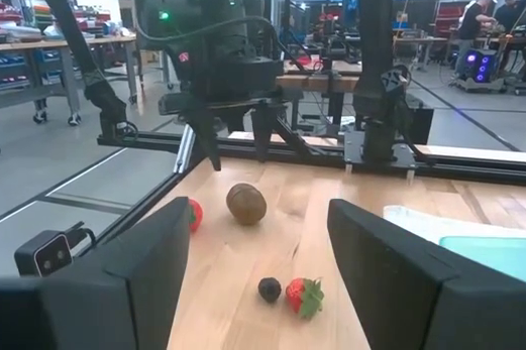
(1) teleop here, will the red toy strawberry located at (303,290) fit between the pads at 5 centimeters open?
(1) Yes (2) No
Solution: 1
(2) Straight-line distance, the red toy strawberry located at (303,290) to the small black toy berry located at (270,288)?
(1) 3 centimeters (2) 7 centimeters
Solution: 1
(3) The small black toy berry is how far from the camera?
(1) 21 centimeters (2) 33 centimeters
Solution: 2
